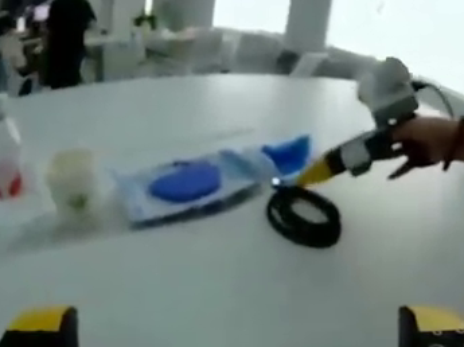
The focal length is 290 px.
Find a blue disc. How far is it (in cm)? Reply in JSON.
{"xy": [192, 182], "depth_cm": 41.0}
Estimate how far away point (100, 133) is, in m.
0.548
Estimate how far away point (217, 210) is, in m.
0.386
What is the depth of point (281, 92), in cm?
103.5
